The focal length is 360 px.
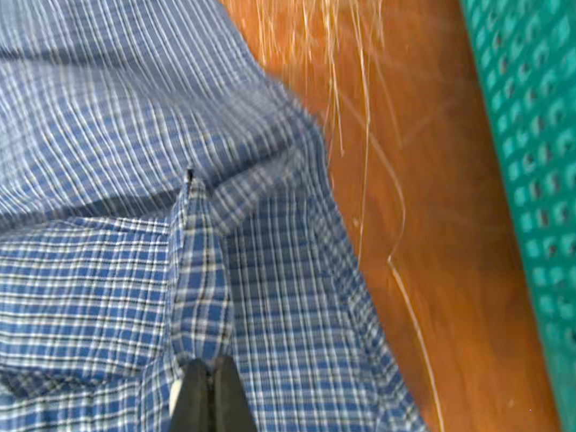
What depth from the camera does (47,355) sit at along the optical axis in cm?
16.4

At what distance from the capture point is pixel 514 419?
0.19 m

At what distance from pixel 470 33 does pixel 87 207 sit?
8.50 inches

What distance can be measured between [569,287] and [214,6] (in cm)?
20.2

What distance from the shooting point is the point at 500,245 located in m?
0.20

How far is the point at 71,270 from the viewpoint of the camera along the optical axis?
167 millimetres

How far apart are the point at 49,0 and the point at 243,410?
24.0 centimetres

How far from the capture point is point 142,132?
0.547ft

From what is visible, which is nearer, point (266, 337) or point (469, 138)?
point (266, 337)

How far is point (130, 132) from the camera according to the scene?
0.17m

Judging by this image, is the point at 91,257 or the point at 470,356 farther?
the point at 470,356

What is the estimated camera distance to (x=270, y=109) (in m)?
0.19

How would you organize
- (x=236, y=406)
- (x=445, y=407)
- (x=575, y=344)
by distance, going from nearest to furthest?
(x=236, y=406)
(x=575, y=344)
(x=445, y=407)

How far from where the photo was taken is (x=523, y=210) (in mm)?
179

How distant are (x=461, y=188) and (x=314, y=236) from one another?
76mm

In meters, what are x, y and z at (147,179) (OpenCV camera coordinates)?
(-0.072, -0.017, 0.174)

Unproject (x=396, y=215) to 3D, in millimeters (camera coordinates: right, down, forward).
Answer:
(51, -1, 194)

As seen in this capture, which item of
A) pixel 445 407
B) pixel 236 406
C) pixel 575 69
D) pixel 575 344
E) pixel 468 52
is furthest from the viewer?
pixel 468 52

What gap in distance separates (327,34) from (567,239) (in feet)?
0.45

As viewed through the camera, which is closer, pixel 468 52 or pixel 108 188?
pixel 108 188

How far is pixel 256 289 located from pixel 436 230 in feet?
0.30

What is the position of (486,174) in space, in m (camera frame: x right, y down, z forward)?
(0.095, -0.021, 0.200)

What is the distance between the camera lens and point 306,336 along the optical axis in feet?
0.58
